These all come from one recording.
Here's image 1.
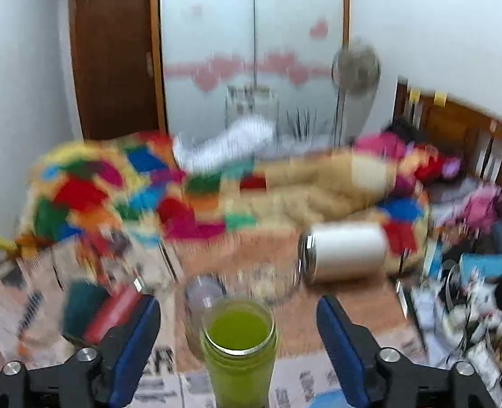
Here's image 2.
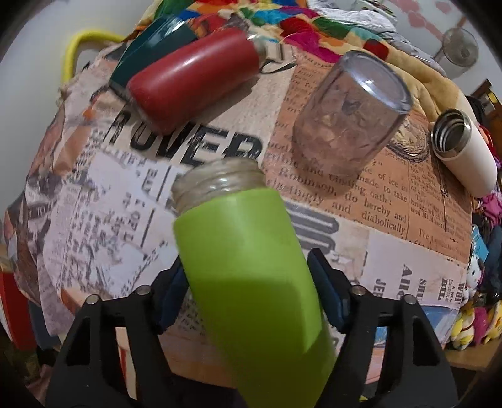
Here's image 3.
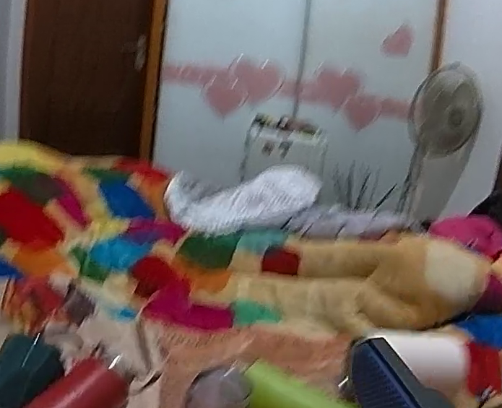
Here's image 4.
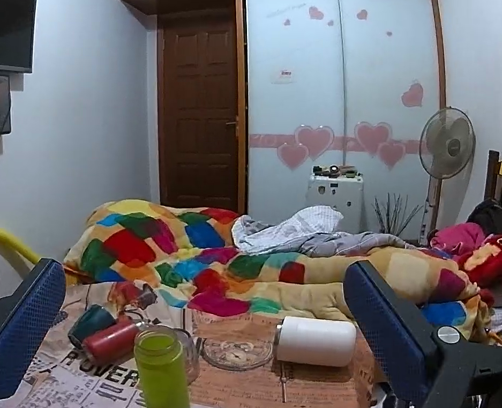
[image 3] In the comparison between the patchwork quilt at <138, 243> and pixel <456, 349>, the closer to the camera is pixel <456, 349>.
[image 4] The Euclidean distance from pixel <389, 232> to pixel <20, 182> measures 96 inches.
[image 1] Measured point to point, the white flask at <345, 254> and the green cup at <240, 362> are 11 inches apart.
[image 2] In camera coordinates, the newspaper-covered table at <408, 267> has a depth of 5 inches.
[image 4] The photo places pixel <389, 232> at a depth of 92 inches.
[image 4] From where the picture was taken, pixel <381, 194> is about 92 inches away.
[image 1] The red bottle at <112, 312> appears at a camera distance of 13 inches.
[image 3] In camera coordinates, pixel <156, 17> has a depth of 79 inches.
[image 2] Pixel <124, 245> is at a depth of 5 inches.
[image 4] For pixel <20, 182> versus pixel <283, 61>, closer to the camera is pixel <20, 182>.
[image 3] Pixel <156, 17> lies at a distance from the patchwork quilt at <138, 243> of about 59 inches.
